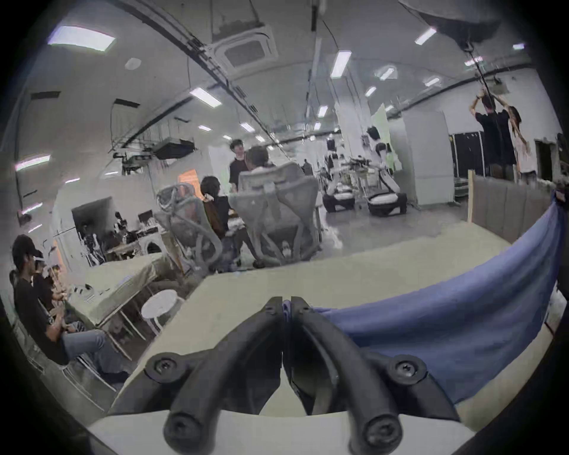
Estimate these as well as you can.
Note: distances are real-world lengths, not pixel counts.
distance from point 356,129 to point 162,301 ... 6.3 m
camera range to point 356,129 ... 4.7 m
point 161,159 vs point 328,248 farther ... point 161,159
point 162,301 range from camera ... 0.9 m
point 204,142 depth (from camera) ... 6.5 m
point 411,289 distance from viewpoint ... 0.5 m
